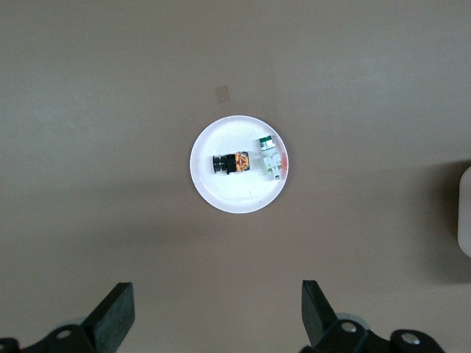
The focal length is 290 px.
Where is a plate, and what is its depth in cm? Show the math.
Location: (227, 195)
Opposite edges: (204, 129), (274, 199)
Apparent span = sqrt((274 - 204)^2 + (199 - 129)^2) = 99 px
Real span ≈ 18.7 cm
Distance = focal length * real span / apparent span = 290 * 18.7 / 99 = 54.8 cm
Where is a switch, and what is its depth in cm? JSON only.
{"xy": [270, 156], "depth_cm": 51.5}
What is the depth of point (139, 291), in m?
0.602
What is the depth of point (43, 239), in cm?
58.6
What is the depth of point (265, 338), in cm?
61.5
